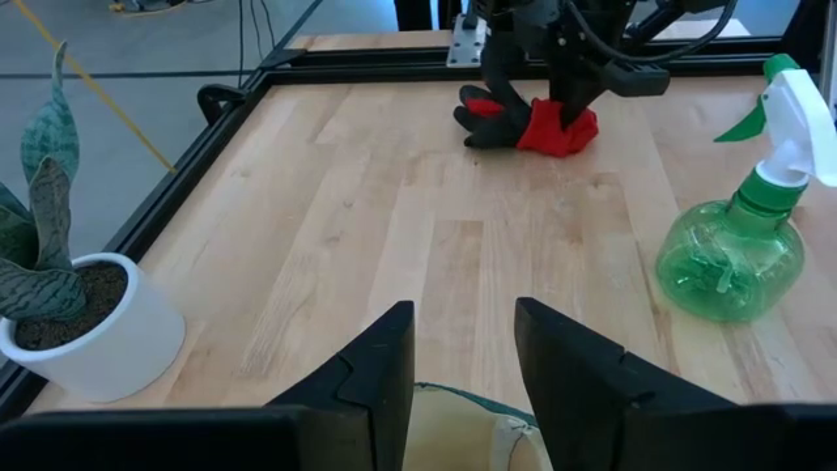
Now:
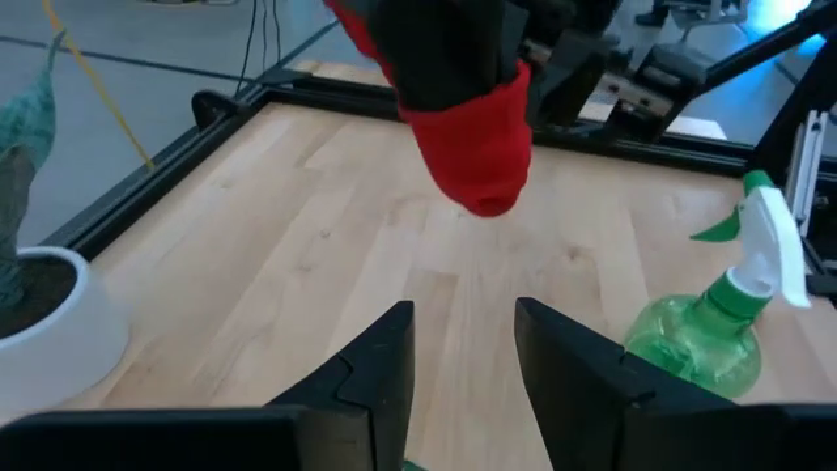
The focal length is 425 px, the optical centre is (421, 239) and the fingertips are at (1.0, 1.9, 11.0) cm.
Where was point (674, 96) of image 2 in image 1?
[682, 4]
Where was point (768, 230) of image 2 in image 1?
[795, 115]
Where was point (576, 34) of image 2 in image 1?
out of view
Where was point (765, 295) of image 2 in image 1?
[800, 183]
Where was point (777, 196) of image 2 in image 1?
[804, 78]
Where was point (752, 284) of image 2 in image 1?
[785, 175]
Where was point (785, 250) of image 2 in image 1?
[816, 132]
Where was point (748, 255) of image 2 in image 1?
[777, 146]
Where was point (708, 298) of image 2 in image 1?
[739, 199]
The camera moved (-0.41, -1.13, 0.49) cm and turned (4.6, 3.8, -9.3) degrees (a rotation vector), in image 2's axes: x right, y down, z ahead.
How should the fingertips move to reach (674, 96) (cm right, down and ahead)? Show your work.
Same point in image 1: (682, 4)
Lens distortion: small
Without the rotation = (682, 4) rotated by (-4.6, -3.8, 9.3) degrees = (665, 94)
Parallax in x = 665 - 674 = -9 px, too small to triangulate
Depth ~ 24.7 cm
Right of the camera ~ 14.9 cm
Down from the camera ~ -8.5 cm
From the fingertips = (right, down, depth) - fingertips = (14.9, -8.5, 24.7) - (1.0, 1.9, 11.0) = (13.9, -10.4, 13.7) cm
Between the fingers? no
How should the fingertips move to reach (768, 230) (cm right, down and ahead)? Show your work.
Same point in image 1: (795, 115)
Lens distortion: small
Without the rotation = (795, 115) rotated by (-4.6, -3.8, 9.3) degrees = (754, 212)
Parallax in y = 212 - 230 = -18 px
Pixels from centre = 212 - 239 = -27 px
Depth = (focal length * move down - pixels from centre * move ahead) / parallax = (425 * (-1.13) - (-27) * 0.49) / (-18) = (-480.25 - (-13.23)) / (-18) = -467.02 / (-18) = 25.9 cm
Right of the camera ~ 21.4 cm
Down from the camera ~ -0.6 cm
From the fingertips = (right, down, depth) - fingertips = (21.4, -0.6, 25.9) - (1.0, 1.9, 11.0) = (20.4, -2.5, 14.9) cm
Between the fingers? no
